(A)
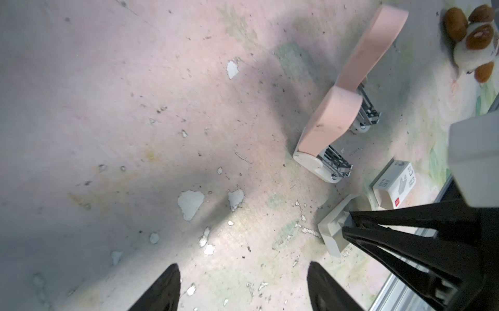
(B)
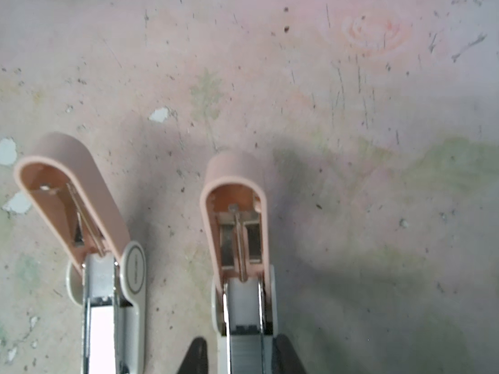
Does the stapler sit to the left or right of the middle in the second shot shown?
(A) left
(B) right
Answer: A
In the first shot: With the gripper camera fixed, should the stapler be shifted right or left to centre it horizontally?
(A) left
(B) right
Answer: A
